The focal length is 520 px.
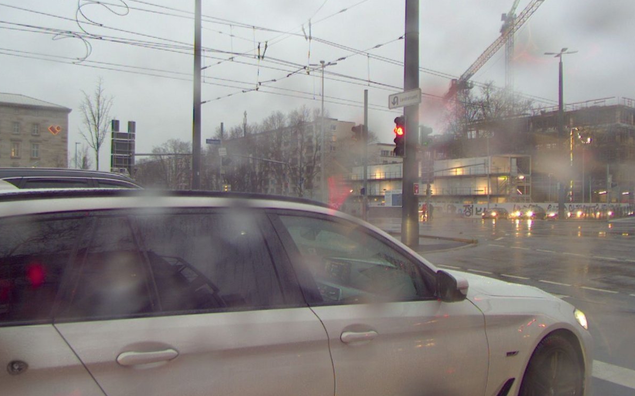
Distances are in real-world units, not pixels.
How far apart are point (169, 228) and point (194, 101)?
21.3 meters

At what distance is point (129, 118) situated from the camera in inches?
1612

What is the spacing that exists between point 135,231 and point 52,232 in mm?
319

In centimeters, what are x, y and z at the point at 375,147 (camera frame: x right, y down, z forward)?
(163, -141, 1546)

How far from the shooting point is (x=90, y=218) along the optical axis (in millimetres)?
1950

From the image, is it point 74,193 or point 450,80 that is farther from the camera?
point 450,80

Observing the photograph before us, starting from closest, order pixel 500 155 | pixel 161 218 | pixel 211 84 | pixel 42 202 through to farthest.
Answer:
1. pixel 42 202
2. pixel 161 218
3. pixel 211 84
4. pixel 500 155

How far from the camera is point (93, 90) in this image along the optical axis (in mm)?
20786

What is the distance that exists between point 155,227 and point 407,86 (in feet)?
44.7

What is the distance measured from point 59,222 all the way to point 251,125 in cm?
2158

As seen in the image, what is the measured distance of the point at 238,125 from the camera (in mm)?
23147

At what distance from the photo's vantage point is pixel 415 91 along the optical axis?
1480 centimetres

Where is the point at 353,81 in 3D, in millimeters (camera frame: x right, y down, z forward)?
(1024, -3216, 15275)

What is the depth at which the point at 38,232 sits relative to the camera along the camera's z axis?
1.81 metres

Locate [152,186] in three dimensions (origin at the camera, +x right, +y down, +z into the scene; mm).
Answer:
(-784, -52, 2407)

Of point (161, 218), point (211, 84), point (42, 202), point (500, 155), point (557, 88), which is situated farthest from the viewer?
point (500, 155)

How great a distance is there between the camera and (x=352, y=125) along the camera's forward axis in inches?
612

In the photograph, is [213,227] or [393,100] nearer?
[213,227]

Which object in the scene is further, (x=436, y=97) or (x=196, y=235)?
(x=436, y=97)

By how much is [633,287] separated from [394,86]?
8.24 meters

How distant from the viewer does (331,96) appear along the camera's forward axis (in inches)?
607

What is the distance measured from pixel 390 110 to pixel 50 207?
1410 cm

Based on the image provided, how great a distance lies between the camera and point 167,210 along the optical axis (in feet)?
7.07
